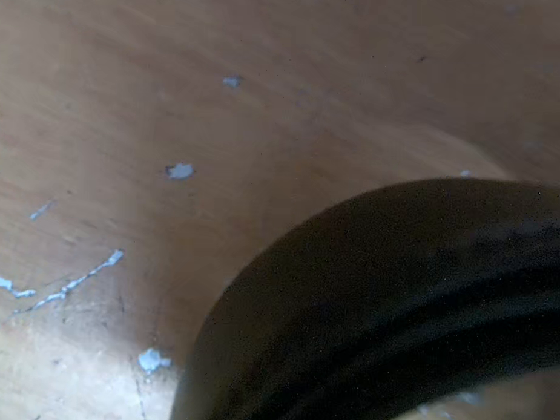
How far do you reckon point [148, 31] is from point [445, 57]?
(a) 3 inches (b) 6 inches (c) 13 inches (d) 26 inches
a
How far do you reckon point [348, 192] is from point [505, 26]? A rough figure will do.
2 inches.
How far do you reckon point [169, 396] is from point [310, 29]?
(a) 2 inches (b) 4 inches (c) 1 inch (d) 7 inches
b
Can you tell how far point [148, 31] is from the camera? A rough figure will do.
4 inches.
